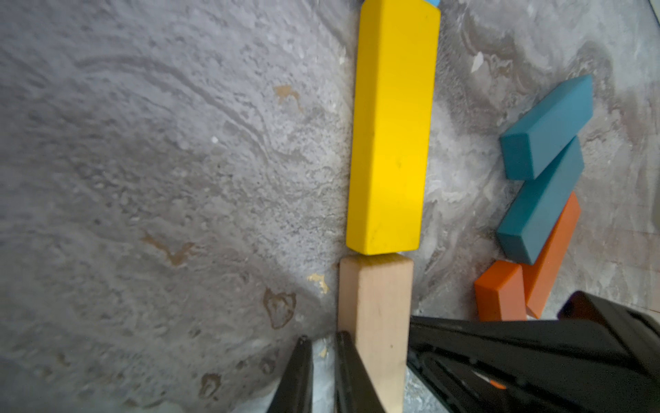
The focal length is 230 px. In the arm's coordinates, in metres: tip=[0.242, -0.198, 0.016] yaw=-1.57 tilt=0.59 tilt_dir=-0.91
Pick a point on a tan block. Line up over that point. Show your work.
Tan block: pixel (375, 315)
Spot straight below the gripper: (321, 337)
Gap right in the image ≈ 0.016 m
Gap up in the image ≈ 0.013 m
Image right, in the arm's axes = (cos(yaw), sin(yaw)) = (cos(-1.57), sin(-1.57)) = (0.001, -1.000)
Image up, in the arm's axes = (-sin(yaw), cos(yaw)) = (1.000, 0.001)
Move = gap right · image right + gap up · image up = 0.016 · (0.001, -1.000) + 0.013 · (1.000, 0.001) = (0.013, -0.016) m
New position = tip + move = (0.242, -0.198) + (0.013, -0.016) = (0.255, -0.214) m
Length of the move = √(0.013² + (-0.016)²) = 0.021 m
Lined up before moving (within 0.02 m)? 0.021 ≥ 0.02, so no
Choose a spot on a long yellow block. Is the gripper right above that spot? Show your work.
Long yellow block: pixel (393, 125)
Spot straight below the gripper: (321, 337)
Gap right in the image ≈ 0.021 m
Gap up in the image ≈ 0.080 m
Image right, in the arm's axes = (cos(yaw), sin(yaw)) = (cos(-1.57), sin(-1.57)) = (0.001, -1.000)
Image up, in the arm's axes = (-sin(yaw), cos(yaw)) = (1.000, 0.001)
Move = gap right · image right + gap up · image up = 0.021 · (0.001, -1.000) + 0.080 · (1.000, 0.001) = (0.080, -0.021) m
New position = tip + move = (0.242, -0.198) + (0.080, -0.021) = (0.322, -0.219) m
Length of the move = √(0.080² + (-0.021)²) = 0.083 m
Lined up (within 0.02 m)? 0.083 ≥ 0.02, so no
